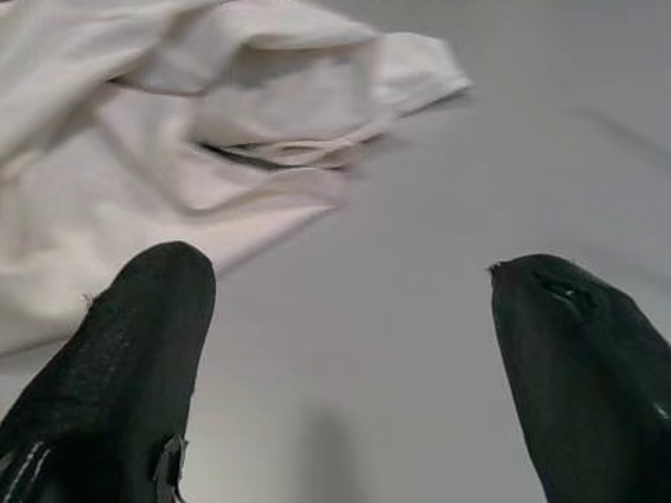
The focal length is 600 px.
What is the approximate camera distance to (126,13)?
0.304m

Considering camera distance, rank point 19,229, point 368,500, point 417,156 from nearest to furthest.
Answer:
point 368,500 < point 19,229 < point 417,156

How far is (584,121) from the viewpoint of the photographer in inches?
15.90

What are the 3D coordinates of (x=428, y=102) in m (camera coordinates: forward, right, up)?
(0.422, 0.065, 0.106)

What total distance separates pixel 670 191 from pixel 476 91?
0.168 metres

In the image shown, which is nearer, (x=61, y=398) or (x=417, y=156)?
(x=61, y=398)

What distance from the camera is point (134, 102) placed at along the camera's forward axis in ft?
0.992

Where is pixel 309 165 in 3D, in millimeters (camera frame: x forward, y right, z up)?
(349, -15, 51)

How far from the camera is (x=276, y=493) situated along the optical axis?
7.26 inches

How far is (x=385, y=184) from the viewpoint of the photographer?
0.338 metres

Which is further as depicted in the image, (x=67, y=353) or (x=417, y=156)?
(x=417, y=156)

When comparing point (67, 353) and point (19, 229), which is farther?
point (19, 229)

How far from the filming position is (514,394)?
0.098m

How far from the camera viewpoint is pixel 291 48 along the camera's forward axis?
0.353 meters

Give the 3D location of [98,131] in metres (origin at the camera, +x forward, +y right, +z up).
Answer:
(0.291, -0.119, 0.060)

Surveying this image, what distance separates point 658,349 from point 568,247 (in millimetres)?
230

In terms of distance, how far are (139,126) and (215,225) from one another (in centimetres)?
6.7

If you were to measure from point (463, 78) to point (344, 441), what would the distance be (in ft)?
1.064

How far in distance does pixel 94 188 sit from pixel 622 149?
0.306m

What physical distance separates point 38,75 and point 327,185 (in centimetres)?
15.7

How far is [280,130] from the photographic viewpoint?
1.134ft

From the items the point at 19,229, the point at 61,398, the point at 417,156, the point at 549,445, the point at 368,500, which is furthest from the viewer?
the point at 417,156

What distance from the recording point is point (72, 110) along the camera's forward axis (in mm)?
285
